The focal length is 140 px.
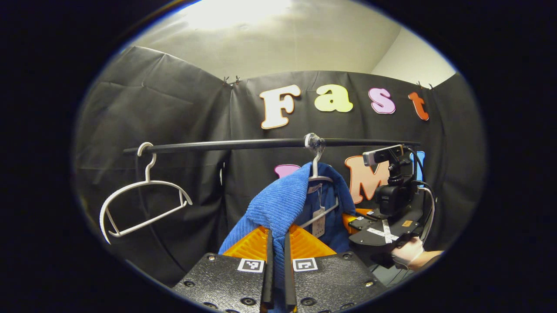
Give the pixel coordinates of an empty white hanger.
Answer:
[141, 202]

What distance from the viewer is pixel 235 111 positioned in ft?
2.70

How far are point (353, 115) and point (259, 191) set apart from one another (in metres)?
0.73

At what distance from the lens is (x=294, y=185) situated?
0.17 meters

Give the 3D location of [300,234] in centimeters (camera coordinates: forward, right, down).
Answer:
(11.3, 2.0, 8.3)

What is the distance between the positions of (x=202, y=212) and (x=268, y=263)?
76.7 cm

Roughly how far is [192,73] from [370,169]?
1133 mm

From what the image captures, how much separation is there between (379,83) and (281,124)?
0.76 metres

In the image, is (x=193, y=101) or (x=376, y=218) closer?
(x=376, y=218)

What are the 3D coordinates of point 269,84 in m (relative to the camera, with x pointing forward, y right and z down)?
(0.773, -0.063, -0.536)

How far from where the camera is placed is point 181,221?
0.51 m

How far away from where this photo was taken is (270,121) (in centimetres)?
76.4

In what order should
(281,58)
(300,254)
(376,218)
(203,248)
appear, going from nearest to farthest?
(300,254), (376,218), (203,248), (281,58)

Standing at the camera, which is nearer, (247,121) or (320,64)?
(247,121)

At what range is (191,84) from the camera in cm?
53.7

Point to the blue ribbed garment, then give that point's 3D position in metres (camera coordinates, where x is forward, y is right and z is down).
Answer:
[278,208], at (0.144, 0.000, 0.062)

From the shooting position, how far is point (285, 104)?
0.74m

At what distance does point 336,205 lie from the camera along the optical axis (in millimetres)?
278

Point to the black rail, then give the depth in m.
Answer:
[243,144], 0.226 m

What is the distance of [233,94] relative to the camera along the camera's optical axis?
32.67 inches
